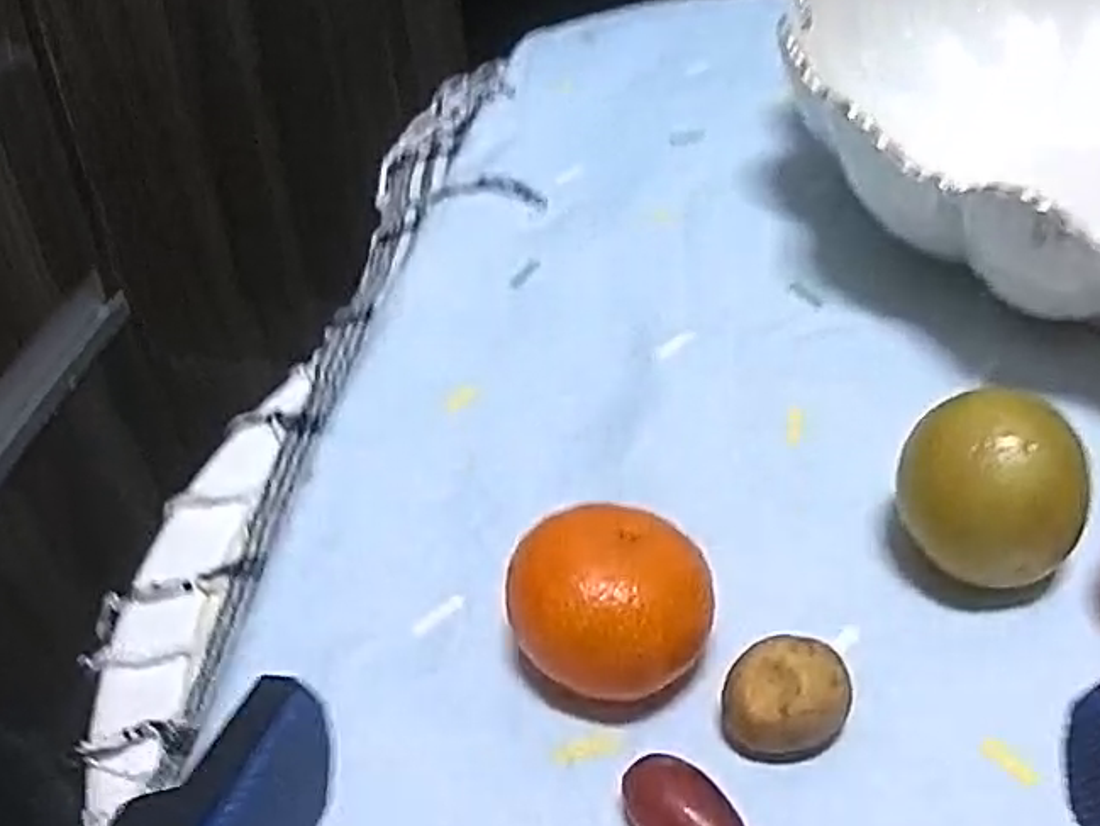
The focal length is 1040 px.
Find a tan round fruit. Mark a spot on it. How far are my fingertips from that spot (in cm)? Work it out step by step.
Where the fingertips would meet: pixel (694, 676), depth ≈ 13.1 cm
Tan round fruit: pixel (995, 480), depth ≈ 22.2 cm
Ahead = object depth − fingertip depth = 22.2 − 13.1 = 9.1 cm
Right of the fingertips ≈ 6.6 cm
Down from the fingertips ≈ -1.8 cm
Total distance = √(ahead² + right² + down²) = √(9.1² + 6.6² + (-1.8)²) = 11.4 cm
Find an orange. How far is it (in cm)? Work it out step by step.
Pixel: (609, 596)
Edge pixels: (505, 603), (712, 603)
Apparent size = 712 − 505 = 207 px
Physical size ≈ 4.3 cm
Distance = focal length × physical size ÷ apparent size = 1040 × 4.3 ÷ 207 = 21.6 cm
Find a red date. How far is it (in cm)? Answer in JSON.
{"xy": [675, 809], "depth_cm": 18.9}
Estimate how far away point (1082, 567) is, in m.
0.248
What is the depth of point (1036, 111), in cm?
41.8
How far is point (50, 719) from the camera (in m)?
0.418
